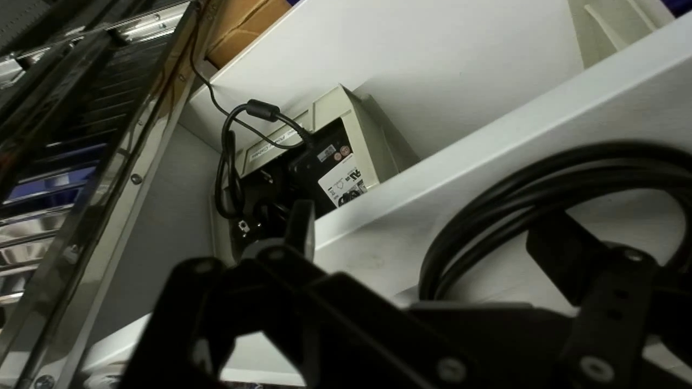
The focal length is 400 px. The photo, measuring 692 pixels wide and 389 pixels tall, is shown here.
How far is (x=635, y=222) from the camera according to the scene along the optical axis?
17.0 cm

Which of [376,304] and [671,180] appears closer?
[376,304]

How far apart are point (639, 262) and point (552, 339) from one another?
4.9cm

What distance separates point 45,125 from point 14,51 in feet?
1.120

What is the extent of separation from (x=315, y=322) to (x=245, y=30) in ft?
1.813

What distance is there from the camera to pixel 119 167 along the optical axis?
0.367 meters

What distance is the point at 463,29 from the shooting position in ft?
1.510

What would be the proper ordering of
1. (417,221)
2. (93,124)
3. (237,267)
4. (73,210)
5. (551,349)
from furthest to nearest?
1. (93,124)
2. (73,210)
3. (417,221)
4. (237,267)
5. (551,349)

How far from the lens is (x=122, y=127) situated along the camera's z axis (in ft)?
1.307

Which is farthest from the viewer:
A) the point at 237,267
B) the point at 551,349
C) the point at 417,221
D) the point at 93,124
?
the point at 93,124

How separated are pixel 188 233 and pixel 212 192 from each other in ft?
0.227

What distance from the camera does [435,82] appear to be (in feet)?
1.649

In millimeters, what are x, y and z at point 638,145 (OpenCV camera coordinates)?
(102, -17, 139)

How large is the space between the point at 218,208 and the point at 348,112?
0.191 meters

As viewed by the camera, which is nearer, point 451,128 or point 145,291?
point 145,291

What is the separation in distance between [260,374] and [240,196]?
26.2cm

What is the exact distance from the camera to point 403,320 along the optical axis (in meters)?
0.079

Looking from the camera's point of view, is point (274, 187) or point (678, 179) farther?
point (274, 187)

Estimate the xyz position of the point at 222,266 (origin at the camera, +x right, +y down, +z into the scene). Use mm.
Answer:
(-33, 19, 107)

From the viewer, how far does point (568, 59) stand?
48.2 cm

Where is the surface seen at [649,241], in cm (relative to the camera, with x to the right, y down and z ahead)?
(13.7, 2.1, 17.9)

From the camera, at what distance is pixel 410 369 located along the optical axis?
2.72 inches

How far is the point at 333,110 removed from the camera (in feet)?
1.457
